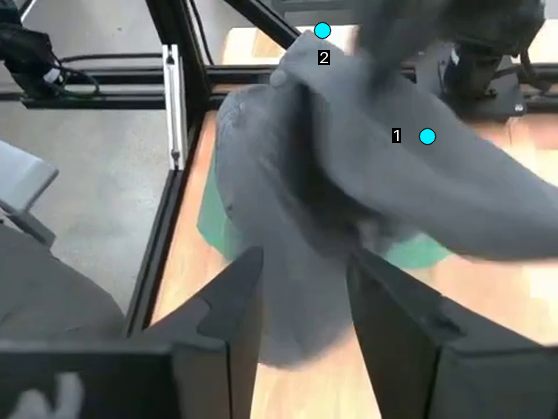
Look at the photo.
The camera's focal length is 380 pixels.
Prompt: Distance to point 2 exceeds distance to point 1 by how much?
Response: ~47.5 centimetres

